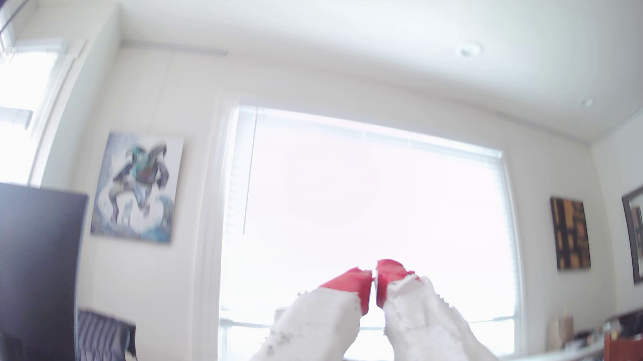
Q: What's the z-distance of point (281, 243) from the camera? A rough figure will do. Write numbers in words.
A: One hundred forty-six centimetres.
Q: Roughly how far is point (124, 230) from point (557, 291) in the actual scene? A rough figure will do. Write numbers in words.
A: One hundred eighty-eight centimetres.
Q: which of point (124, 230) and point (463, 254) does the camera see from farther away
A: Point (463, 254).
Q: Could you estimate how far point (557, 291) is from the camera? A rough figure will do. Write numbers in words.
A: One hundred sixty-eight centimetres.
